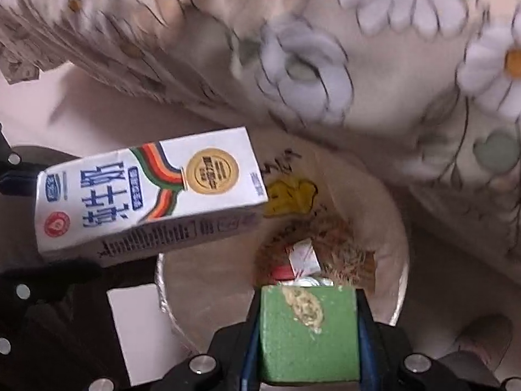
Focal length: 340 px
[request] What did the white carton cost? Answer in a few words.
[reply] Can't tell from the photo.
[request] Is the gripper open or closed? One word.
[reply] Closed
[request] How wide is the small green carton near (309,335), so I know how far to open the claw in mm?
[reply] ~29 mm
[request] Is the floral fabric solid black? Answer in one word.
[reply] No
